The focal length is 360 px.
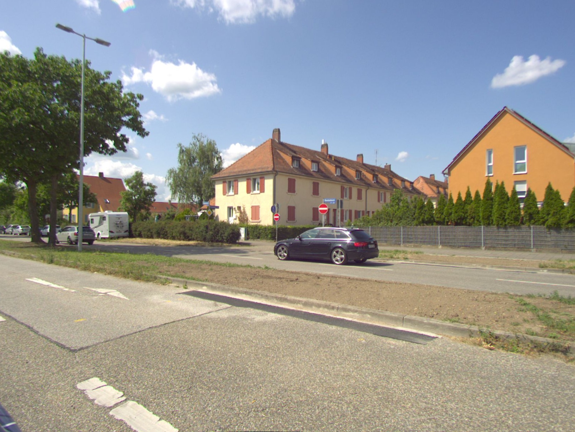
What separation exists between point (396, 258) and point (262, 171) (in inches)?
891

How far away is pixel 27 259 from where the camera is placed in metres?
14.3

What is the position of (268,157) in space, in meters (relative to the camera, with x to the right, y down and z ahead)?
(-1.90, -5.74, 36.11)

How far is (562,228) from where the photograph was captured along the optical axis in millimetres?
17675

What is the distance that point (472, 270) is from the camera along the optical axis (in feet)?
43.0

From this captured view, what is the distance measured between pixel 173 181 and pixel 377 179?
28269mm

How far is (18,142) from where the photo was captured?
1826cm

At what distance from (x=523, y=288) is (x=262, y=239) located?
2282 centimetres

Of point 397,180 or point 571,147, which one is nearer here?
point 571,147

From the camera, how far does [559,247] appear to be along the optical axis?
58.4 ft

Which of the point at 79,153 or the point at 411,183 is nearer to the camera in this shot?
the point at 79,153

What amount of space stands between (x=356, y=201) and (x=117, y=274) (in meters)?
38.5

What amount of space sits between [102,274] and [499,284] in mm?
10664

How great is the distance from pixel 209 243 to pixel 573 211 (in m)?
21.6

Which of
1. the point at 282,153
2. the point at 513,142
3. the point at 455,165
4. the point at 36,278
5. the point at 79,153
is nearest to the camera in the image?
the point at 36,278

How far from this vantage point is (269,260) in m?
16.3

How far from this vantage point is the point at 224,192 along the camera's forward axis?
37895 millimetres

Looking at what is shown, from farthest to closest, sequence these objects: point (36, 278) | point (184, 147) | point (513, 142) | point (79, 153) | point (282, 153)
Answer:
point (184, 147)
point (282, 153)
point (513, 142)
point (79, 153)
point (36, 278)

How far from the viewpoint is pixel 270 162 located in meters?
34.8

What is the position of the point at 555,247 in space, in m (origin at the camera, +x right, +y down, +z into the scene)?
(12.61, 1.43, 17.85)

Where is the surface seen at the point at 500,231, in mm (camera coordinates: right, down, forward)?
(10940, 774, 19257)

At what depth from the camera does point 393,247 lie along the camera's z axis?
13094mm

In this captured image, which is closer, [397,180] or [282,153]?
[282,153]
